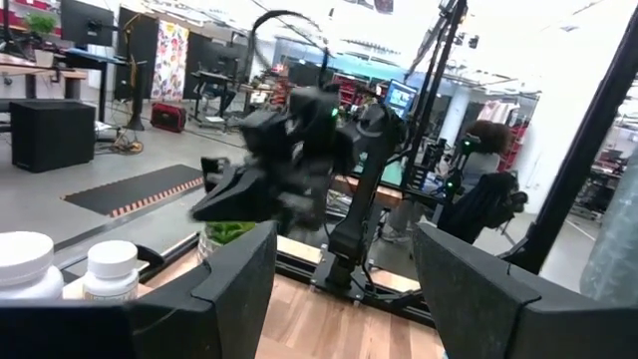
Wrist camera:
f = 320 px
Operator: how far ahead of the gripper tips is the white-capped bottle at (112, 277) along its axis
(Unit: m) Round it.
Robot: 0.17 m along the approach axis.
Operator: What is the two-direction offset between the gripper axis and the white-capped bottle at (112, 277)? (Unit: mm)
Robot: Move the gripper 221 mm left and 145 mm down.
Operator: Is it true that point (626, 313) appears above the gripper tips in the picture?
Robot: No.
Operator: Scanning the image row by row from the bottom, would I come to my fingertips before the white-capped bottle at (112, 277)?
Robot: No.
